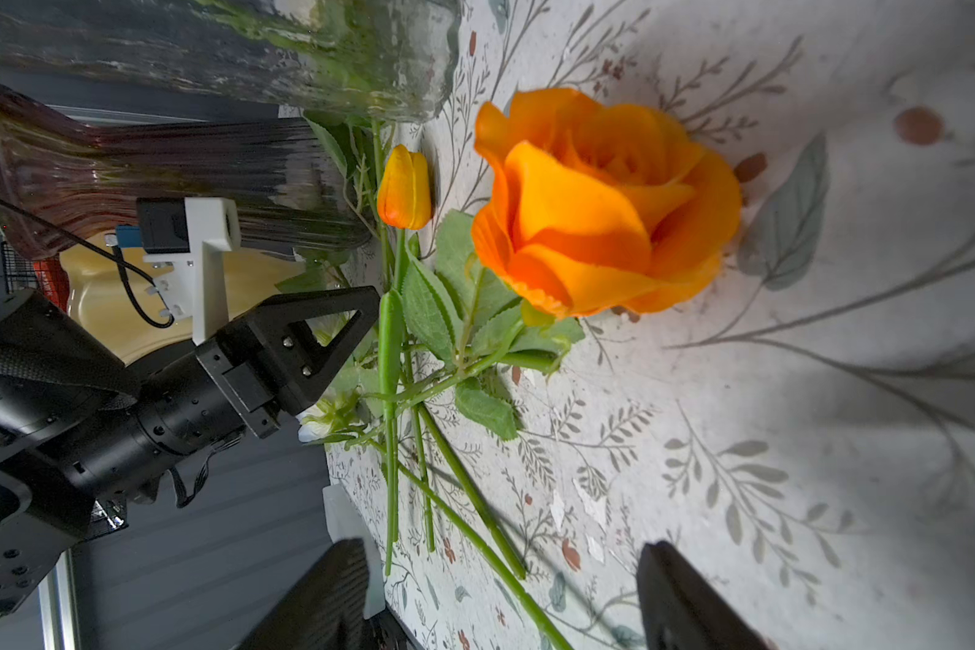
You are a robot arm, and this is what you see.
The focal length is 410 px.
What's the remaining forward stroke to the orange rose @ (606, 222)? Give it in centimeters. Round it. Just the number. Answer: 3
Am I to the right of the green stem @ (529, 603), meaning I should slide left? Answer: Nope.
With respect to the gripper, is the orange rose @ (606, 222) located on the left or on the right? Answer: right
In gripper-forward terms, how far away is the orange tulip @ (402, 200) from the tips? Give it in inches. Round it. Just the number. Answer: 7
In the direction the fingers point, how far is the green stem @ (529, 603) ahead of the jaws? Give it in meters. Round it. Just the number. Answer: 0.07
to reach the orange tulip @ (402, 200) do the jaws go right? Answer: Nope.
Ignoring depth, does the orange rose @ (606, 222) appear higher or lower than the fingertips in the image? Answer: Higher.
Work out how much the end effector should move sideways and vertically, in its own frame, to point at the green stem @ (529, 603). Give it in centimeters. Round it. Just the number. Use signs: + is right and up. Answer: (1, -12)
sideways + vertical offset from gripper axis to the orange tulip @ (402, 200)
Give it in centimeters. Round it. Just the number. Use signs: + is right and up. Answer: (-6, 4)
